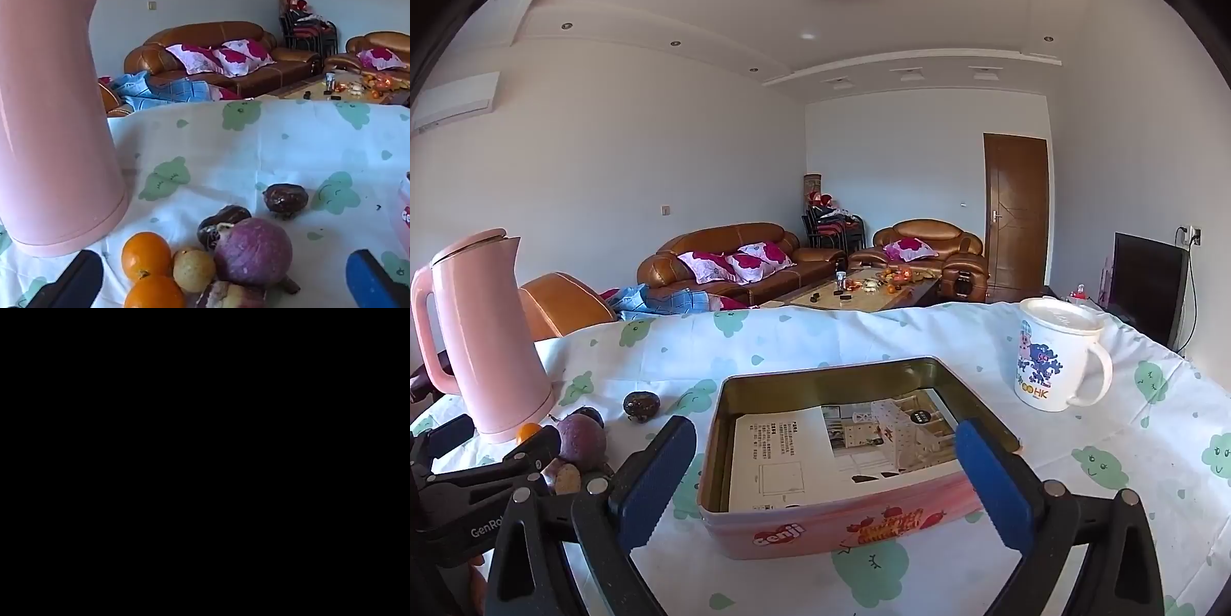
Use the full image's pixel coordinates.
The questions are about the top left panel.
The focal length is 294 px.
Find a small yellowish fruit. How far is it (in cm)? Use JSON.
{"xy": [194, 270], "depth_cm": 16.2}
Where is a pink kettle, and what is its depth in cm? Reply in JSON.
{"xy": [40, 114], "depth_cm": 18.3}
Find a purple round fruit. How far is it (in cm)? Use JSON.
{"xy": [254, 252], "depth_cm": 16.4}
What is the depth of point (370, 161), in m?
0.300
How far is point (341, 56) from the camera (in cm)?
313.5
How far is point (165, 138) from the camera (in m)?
0.332
